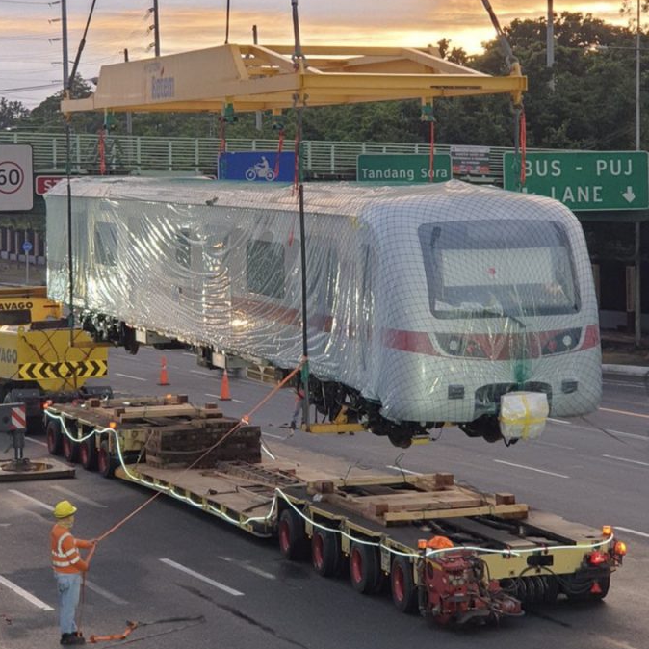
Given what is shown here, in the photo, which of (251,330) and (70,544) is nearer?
(70,544)

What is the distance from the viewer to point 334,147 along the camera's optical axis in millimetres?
66620

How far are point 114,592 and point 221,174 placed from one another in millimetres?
13605

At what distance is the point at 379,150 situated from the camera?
69598 mm

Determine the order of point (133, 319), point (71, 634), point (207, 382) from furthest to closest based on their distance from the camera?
point (207, 382) → point (133, 319) → point (71, 634)

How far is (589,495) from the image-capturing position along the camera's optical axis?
2877 centimetres

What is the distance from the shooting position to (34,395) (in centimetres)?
3699

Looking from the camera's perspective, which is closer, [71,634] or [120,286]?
[71,634]

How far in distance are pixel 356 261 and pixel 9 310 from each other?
67.9 ft

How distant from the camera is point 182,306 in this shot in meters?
26.4

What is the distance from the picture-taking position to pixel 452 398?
64.0 ft

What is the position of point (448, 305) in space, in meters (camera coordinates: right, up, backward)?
(1.51, 0.23, -19.61)

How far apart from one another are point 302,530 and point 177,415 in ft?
30.9

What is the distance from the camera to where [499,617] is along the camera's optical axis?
19671mm

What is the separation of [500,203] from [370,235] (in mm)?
1814

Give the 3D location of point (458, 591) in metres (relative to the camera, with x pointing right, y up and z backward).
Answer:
(1.59, -3.16, -19.06)

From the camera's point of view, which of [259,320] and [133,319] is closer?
[259,320]

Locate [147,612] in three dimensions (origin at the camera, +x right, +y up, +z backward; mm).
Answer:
(-2244, -3662, -20497)

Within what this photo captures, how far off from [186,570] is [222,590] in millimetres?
1437

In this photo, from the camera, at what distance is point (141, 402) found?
3378cm

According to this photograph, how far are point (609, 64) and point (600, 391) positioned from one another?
57.3 metres

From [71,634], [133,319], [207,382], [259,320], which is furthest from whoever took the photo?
[207,382]

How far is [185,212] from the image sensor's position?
26.4 metres
